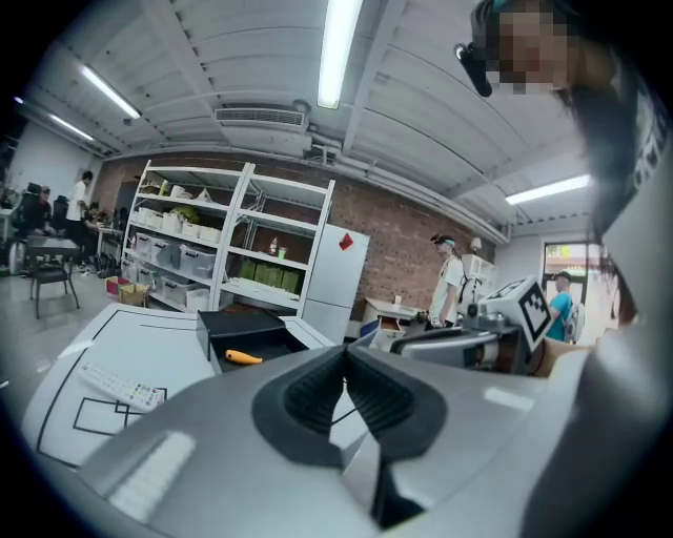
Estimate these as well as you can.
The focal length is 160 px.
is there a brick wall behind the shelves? Yes, there is.
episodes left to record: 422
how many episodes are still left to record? 422 episodes
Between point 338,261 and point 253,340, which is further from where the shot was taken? The farther one is point 338,261.
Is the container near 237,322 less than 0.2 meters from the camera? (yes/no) no
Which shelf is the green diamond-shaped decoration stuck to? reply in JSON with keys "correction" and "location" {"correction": "the diamond-shaped decoration is red, not green", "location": "on the tall pale cabinet or fridge beside the shelves, not on a shelf"}
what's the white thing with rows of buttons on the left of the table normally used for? It's a remote control, used to operate a device such as a TV or air conditioner from a distance.
